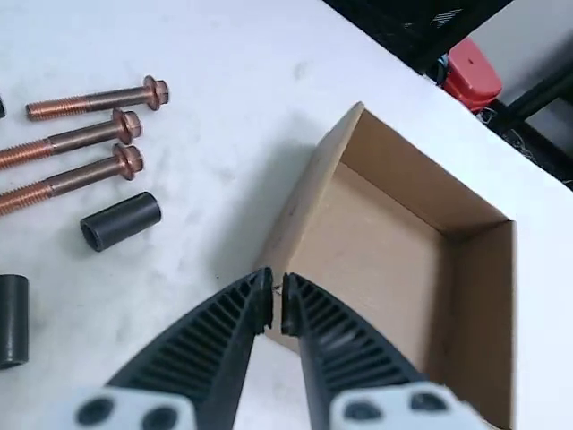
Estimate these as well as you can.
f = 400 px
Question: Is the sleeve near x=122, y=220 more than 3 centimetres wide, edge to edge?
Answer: No

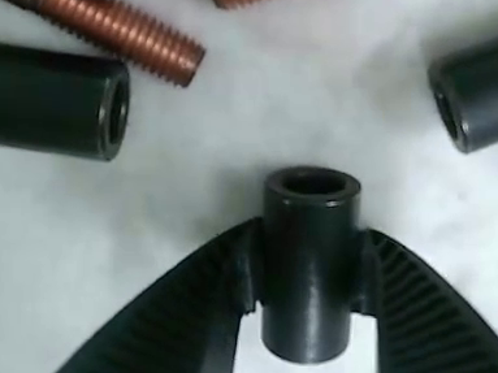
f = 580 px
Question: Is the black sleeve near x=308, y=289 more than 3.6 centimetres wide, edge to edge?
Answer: No

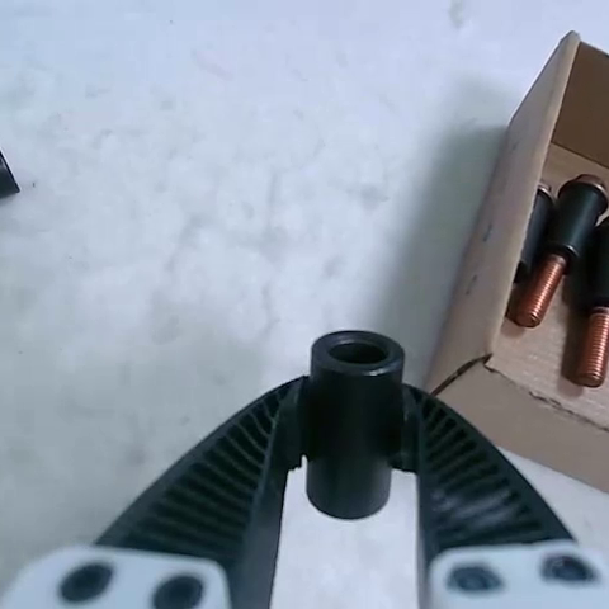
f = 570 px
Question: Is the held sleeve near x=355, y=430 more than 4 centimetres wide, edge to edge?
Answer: No

